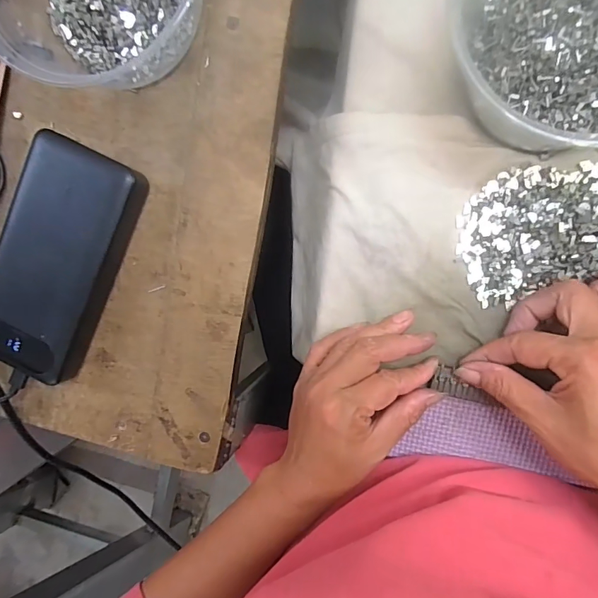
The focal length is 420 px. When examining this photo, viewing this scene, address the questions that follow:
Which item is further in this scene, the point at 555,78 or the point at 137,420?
the point at 137,420

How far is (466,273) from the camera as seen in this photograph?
28.3cm

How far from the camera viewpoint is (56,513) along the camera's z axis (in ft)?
3.750

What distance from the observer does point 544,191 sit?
0.269 meters

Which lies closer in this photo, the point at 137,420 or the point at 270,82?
the point at 270,82

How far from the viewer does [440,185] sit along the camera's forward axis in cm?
28.3

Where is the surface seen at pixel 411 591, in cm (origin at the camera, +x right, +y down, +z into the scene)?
(4.8, 12.6, 17.3)

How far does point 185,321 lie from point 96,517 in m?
1.257

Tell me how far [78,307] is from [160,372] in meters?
0.069

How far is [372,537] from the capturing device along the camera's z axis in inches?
8.10

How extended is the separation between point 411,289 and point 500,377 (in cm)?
7.8

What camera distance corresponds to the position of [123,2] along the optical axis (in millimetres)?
267

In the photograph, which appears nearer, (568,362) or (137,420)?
(568,362)

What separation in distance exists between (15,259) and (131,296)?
7.6 cm

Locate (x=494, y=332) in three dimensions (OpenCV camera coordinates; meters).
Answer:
(0.128, 0.023, 0.279)

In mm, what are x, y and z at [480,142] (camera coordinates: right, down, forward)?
(115, -98, 278)

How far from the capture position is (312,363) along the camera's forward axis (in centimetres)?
29.4

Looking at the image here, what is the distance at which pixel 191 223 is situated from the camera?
283 millimetres

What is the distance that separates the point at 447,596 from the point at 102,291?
0.865 ft

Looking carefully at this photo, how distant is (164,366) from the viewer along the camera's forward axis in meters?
0.293

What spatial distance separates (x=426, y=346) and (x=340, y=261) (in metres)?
0.083
